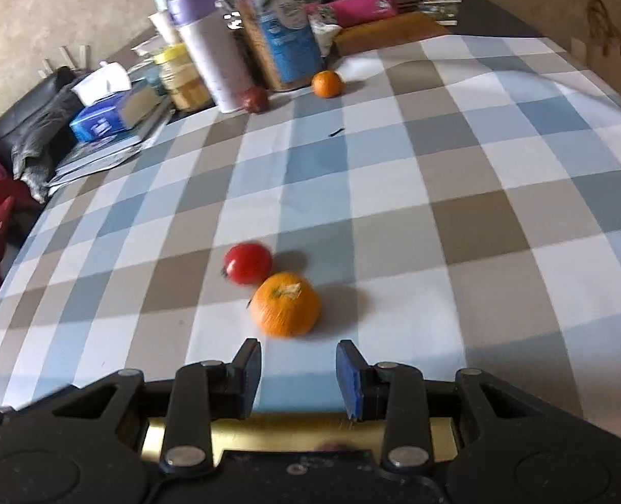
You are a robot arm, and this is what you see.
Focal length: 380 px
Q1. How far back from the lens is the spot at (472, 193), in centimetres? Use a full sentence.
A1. In camera coordinates, the spot at (472, 193) has a depth of 27.9 centimetres.

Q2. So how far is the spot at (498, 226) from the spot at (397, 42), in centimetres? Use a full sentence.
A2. The straight-line distance between the spot at (498, 226) and the spot at (397, 42) is 36.8 centimetres.

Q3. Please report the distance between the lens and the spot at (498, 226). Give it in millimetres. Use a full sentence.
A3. Relative to the camera, the spot at (498, 226) sits at a depth of 251 millimetres.

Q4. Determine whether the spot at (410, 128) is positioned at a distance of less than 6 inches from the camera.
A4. no

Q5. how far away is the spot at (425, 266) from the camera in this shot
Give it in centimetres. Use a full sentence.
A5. The camera sees the spot at (425, 266) at a depth of 25.0 centimetres.

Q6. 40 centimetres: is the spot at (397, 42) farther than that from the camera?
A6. yes

